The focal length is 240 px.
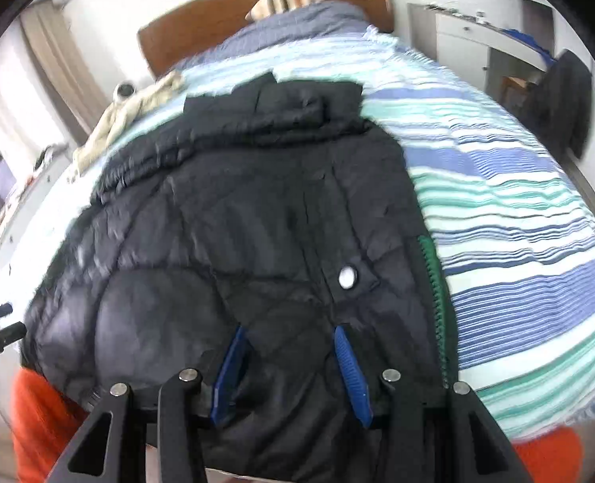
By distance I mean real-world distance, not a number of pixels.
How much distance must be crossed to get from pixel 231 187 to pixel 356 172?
10.9 centimetres

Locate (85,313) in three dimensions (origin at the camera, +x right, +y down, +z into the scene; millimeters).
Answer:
(-193, 60, 153)

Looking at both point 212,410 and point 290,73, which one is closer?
point 212,410

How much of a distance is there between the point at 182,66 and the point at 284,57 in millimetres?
1046

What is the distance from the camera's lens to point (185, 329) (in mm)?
123

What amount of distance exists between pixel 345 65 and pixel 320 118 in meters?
0.443

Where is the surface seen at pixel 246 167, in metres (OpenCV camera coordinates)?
(-0.049, -0.073, 0.230)

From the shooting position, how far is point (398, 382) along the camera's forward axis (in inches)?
2.54

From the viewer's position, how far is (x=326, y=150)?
0.814 ft

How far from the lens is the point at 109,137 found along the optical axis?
57.1 cm

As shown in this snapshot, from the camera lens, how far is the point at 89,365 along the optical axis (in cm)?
12.6

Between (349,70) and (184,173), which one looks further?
(349,70)

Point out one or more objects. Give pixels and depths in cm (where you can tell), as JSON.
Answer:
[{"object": "striped blue-and-green bed", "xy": [522, 235]}, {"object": "wooden headboard", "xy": [198, 32]}, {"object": "puffy black quilted jacket", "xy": [253, 242], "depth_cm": 16.2}]

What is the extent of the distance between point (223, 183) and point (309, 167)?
0.263 feet

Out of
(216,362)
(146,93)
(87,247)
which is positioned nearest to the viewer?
(216,362)

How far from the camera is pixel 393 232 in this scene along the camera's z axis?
14.9 centimetres

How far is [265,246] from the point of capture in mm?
160

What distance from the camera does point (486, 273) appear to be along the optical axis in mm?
147
